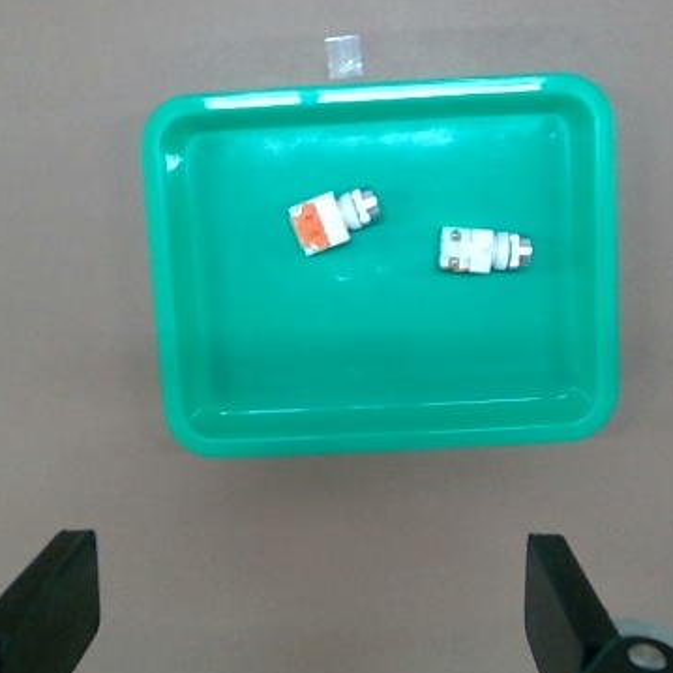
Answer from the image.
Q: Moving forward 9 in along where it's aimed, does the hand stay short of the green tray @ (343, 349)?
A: Yes.
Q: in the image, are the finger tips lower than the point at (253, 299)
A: Yes.
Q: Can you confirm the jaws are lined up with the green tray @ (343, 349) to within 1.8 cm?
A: No.
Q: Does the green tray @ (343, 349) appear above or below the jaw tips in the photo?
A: Above.
